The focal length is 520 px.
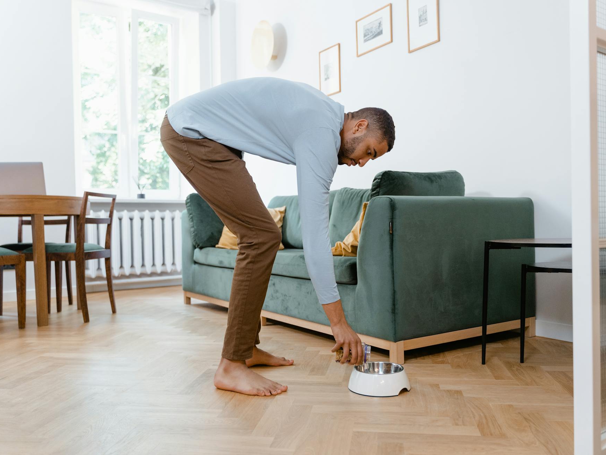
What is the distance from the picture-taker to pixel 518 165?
2576 mm

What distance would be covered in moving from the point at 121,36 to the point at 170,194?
153 centimetres

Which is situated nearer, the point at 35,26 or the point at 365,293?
the point at 365,293

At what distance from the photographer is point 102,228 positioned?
4.39m

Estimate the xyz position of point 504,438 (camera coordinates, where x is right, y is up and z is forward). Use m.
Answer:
(0.51, -0.53, 1.31)

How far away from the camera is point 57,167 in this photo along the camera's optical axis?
13.8 ft

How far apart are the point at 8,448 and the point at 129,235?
10.8 feet

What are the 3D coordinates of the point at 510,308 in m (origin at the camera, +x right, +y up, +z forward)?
(0.96, -0.38, 2.42)

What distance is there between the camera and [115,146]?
480cm

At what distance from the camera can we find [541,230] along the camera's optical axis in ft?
8.22

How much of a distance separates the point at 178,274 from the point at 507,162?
328 cm

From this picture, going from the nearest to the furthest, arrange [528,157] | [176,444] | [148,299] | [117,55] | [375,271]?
[176,444], [375,271], [528,157], [148,299], [117,55]

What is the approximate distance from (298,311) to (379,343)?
591 mm

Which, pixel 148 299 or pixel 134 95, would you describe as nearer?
pixel 148 299

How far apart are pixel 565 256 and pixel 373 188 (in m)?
1.02

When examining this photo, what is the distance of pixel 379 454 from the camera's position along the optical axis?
122cm

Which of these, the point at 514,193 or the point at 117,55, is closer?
the point at 514,193

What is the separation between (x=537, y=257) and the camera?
8.39ft

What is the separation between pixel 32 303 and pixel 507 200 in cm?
336

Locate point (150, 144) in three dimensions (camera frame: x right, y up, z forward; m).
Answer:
(-1.46, 0.80, 4.95)

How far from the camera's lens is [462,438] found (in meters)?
1.31

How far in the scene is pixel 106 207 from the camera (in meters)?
4.51

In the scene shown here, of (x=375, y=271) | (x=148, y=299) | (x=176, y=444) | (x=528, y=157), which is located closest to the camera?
(x=176, y=444)
